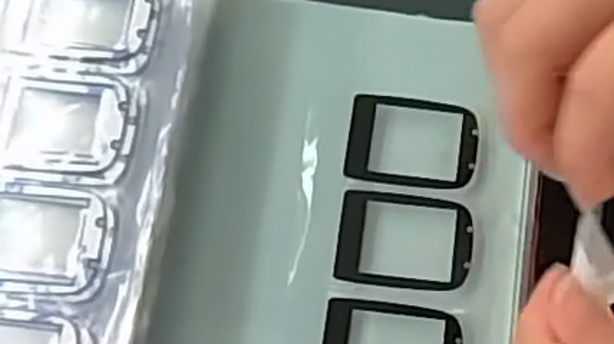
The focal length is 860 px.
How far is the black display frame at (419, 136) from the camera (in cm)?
34.2
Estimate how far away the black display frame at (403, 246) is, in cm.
32.9
